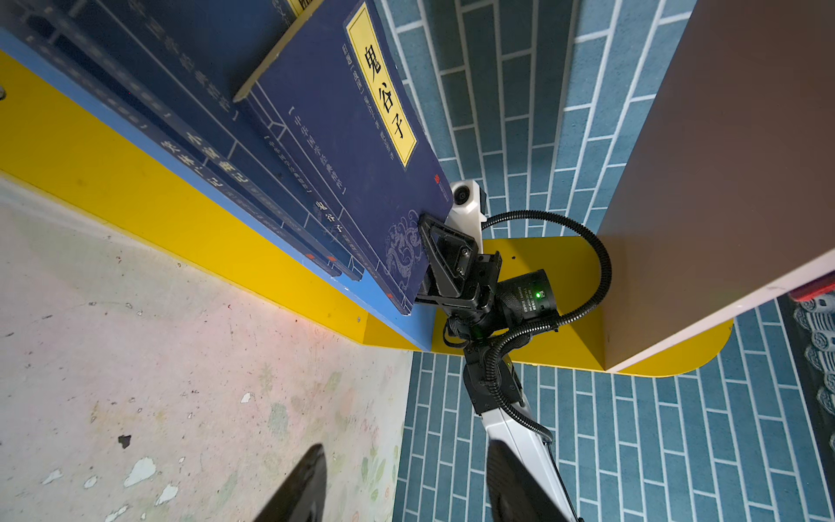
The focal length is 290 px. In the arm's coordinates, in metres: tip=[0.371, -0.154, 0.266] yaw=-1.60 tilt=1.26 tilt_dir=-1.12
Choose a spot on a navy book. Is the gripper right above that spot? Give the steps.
Navy book: at (323, 95)
Spot straight below the gripper: (25, 368)
Error right in the image ≈ 0.032 m
Error up in the image ≈ 0.134 m
Image right, in the arm's axes = (cos(yaw), sin(yaw)) = (cos(-1.60), sin(-1.60)) = (-0.029, -1.000)
Image up, in the arm's axes = (-sin(yaw), cos(yaw)) = (1.000, -0.029)
Move = error right × image right + error up × image up = 0.032 × (-0.029, -1.000) + 0.134 × (1.000, -0.029) = (0.133, -0.036) m
Goal = tip + move = (0.371, -0.154) + (0.133, -0.036) = (0.504, -0.190) m
Distance to move = √(0.133² + (-0.036)²) = 0.138 m
Lined up (within 0.02 m)? 0.138 ≥ 0.02, so no
